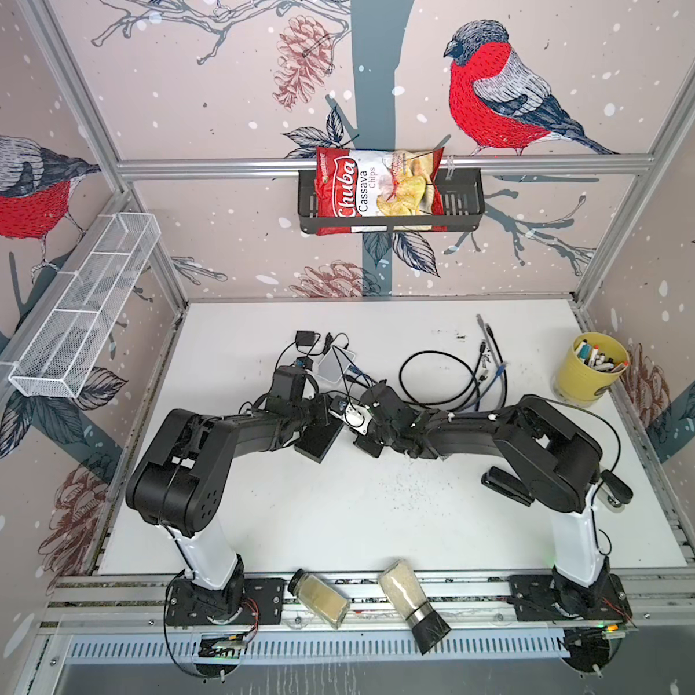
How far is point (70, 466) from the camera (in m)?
0.830
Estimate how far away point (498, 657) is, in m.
0.700
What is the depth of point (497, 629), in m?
0.721
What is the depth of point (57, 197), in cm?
80.8
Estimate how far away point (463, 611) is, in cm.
73.3
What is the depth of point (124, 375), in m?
1.011
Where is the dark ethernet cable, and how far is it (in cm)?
(489, 326), 117.6 cm
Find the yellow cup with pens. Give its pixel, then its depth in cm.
(593, 362), 93.9 cm
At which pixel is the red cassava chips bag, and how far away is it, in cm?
(358, 191), 91.3 cm
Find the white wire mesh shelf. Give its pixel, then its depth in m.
(77, 324), 0.771 m
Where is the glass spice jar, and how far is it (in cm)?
(328, 603), 70.8 cm
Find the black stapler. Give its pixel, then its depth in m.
(502, 482), 0.856 m
